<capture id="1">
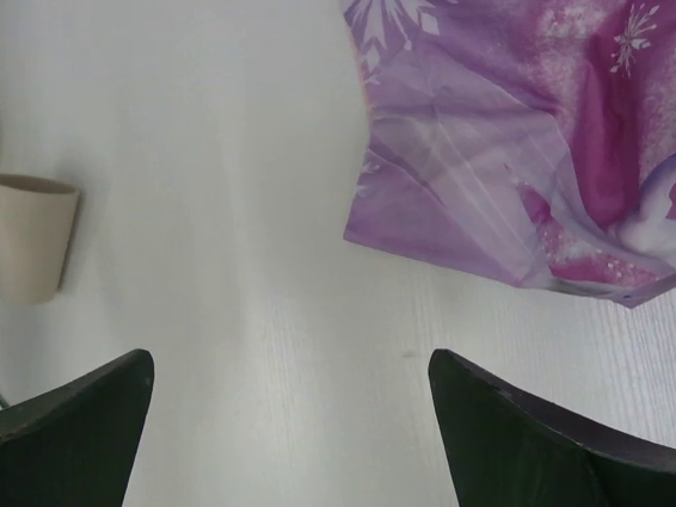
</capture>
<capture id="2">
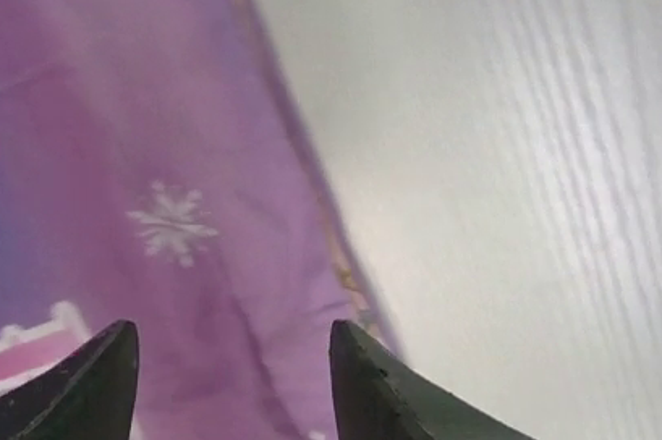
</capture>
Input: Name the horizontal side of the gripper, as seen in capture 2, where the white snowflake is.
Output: left
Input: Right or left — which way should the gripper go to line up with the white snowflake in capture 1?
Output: right
